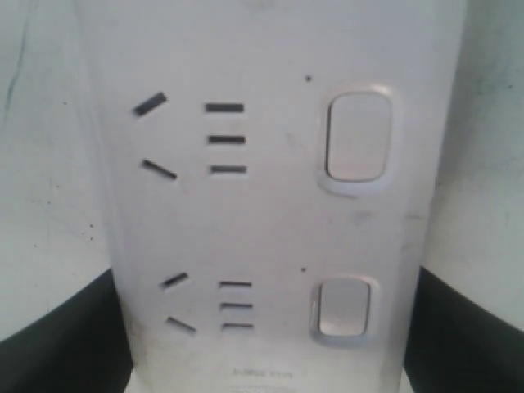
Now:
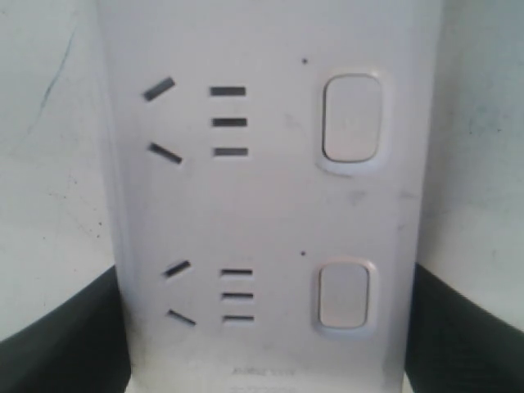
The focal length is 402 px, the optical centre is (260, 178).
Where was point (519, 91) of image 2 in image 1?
out of view
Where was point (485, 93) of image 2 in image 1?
[494, 48]
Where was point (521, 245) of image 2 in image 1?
out of view
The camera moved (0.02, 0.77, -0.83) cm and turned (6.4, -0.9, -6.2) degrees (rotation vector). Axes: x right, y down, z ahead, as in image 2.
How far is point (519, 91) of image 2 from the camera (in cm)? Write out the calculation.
Match in image 1: out of view, so can't triangulate
Estimated depth ≈ 9.5 cm
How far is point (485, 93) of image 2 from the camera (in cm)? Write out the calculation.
Match in image 1: (494, 48)
Lens distortion: small
Corrected for the turn = (494, 48) rotated by (-6.4, 0.9, 6.2) degrees = (506, 121)
Disparity in y = 121 − 93 = 28 px
Pixels from centre = 121 − 178 = -57 px
Depth = (focal length × move down − pixels from centre × move ahead) ÷ disparity = (402 × 0.77 − (-57) × (-0.83)) ÷ 28 = (309.54 − 47.31) ÷ 28 = 262.23 ÷ 28 = 9.4 cm
